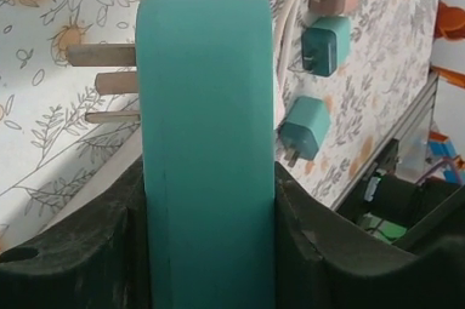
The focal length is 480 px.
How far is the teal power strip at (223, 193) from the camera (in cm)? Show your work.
Actual size: about 2.9 cm
Endpoints: (147, 195), (273, 193)
Size in pixels = sqrt((273 - 147)^2 + (195 - 193)^2) = 126 px
Depth = focal length * actual size / size in pixels = 480 * 2.9 / 126 = 11.0 cm
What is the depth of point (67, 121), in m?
0.241
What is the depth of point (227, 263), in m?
0.110
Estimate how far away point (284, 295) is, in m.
0.100
